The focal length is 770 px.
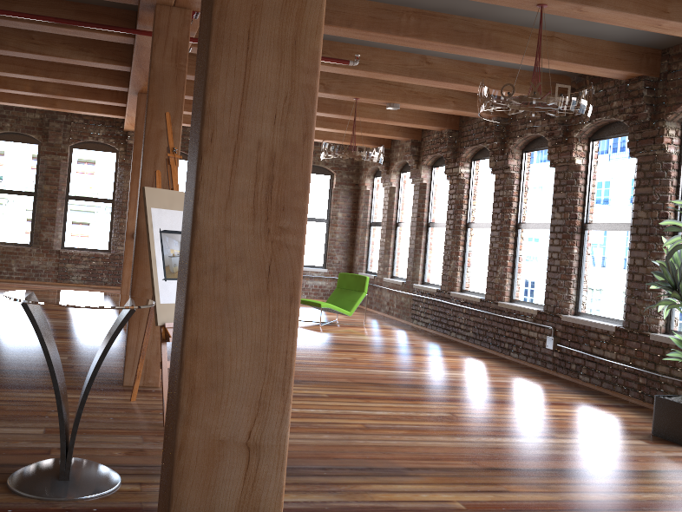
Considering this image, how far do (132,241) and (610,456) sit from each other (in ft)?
23.0

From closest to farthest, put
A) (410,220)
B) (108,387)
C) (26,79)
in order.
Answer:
(108,387) → (26,79) → (410,220)

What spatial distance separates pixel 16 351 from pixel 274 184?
20.0ft

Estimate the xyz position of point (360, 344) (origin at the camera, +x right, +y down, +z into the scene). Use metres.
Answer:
(0.25, 1.13, 9.99)

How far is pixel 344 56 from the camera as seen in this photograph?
8.04m

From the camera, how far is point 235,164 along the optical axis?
1.90 meters

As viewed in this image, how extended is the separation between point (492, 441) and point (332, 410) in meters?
1.24

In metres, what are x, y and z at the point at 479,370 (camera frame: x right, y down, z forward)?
(1.54, 1.27, 8.70)

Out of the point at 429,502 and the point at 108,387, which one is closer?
the point at 429,502

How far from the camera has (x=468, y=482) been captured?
4.44m

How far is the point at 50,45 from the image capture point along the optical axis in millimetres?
8553

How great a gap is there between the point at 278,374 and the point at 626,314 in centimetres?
652

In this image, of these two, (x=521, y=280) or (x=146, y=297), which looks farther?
(x=521, y=280)

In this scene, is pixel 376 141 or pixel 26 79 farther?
pixel 376 141

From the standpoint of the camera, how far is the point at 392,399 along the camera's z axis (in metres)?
6.60

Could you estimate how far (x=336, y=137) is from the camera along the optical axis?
1414 centimetres

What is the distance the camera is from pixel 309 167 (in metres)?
1.96

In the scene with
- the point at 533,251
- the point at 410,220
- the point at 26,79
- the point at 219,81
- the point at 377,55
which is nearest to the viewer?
the point at 219,81

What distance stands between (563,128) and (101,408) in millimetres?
6018

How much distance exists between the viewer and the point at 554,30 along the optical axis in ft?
23.2

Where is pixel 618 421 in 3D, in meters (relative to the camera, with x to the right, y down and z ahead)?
(2.31, 1.38, 6.58)

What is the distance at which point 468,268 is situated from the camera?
37.7 feet

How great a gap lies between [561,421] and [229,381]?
500cm
